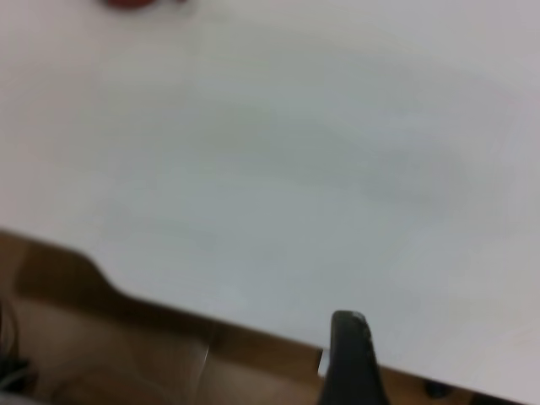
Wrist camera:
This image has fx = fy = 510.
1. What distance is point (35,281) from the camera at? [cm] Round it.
129
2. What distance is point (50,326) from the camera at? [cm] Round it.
126
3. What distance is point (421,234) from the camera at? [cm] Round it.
46
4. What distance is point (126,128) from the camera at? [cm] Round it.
49
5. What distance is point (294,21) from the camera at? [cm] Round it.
52
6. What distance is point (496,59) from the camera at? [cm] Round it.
51
